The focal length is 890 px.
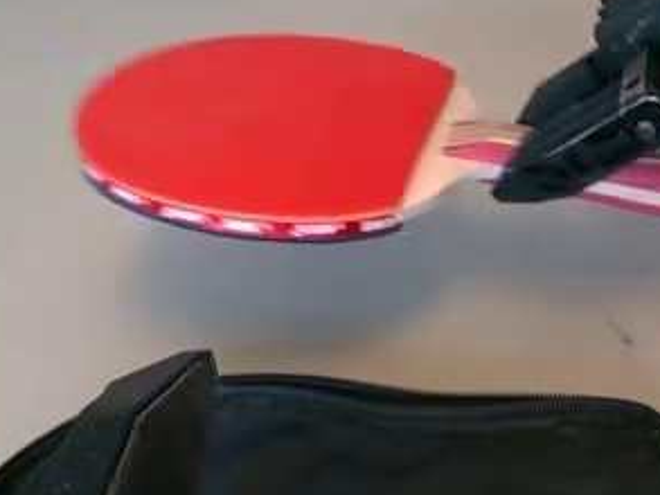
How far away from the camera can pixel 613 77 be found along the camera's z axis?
1.104ft

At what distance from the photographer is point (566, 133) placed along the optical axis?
33.8 centimetres

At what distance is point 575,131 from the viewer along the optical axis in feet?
1.097

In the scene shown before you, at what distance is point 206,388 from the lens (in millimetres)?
122

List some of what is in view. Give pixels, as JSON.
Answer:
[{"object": "ping-pong paddle", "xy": [273, 136]}]

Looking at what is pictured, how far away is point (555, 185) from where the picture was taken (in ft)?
1.147

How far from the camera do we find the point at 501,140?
36.4 cm

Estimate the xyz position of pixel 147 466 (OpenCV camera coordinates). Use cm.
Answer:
(-2.0, 2.5, 10.0)

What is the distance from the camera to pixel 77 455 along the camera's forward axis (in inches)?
3.76

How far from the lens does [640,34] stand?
0.319m
